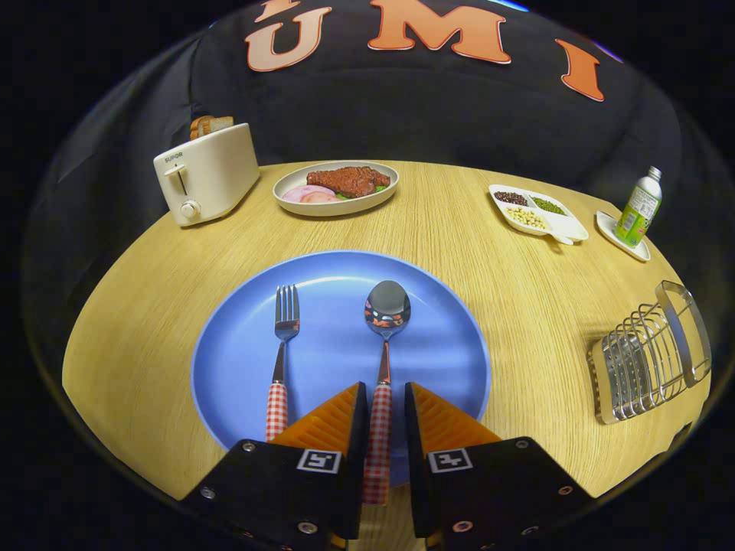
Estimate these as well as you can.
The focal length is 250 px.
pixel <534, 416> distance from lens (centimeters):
11.9
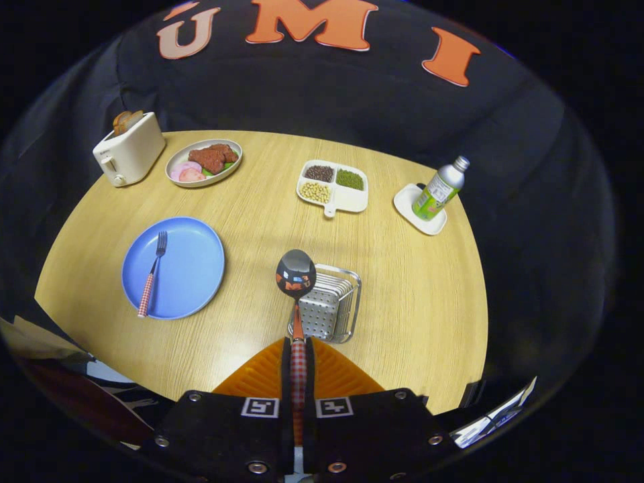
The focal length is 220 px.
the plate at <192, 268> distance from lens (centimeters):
31.4
